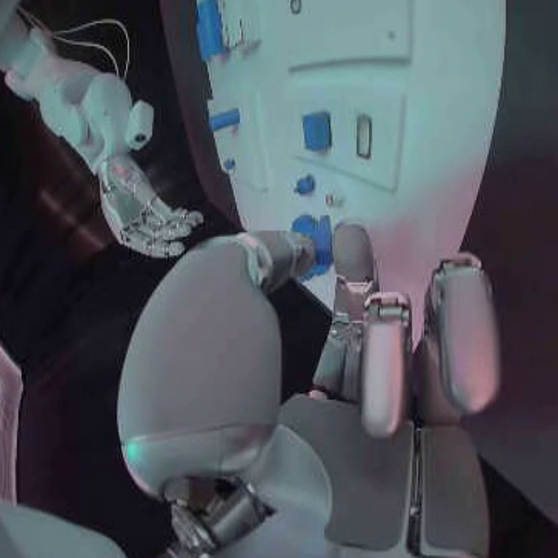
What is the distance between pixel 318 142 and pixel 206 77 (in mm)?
291

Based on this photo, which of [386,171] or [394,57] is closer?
[394,57]

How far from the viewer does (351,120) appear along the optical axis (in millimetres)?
124

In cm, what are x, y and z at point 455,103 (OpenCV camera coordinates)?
(8.8, -7.3, 6.7)

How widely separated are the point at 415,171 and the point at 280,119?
13.9 centimetres

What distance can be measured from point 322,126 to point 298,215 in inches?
4.56

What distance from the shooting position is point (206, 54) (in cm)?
19.9

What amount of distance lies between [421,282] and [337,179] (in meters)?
0.100

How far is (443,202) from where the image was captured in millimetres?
99

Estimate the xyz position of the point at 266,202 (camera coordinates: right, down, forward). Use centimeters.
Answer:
(-1.9, -9.2, 30.5)

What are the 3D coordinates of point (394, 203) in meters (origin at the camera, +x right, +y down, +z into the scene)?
(0.082, -0.044, 0.132)

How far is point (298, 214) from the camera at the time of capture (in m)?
0.246

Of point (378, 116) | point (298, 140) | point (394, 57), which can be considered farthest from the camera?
point (298, 140)

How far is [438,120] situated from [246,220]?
0.371 m

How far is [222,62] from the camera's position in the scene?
22.8 centimetres

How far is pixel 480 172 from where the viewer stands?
0.237 ft

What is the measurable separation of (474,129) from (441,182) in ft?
0.109

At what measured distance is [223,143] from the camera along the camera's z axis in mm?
308

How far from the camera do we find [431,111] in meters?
0.080

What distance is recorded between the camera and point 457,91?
0.208 ft

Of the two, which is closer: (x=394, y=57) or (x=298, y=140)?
(x=394, y=57)

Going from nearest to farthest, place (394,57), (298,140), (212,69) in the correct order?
(394,57) < (298,140) < (212,69)

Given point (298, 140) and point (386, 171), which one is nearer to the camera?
point (386, 171)
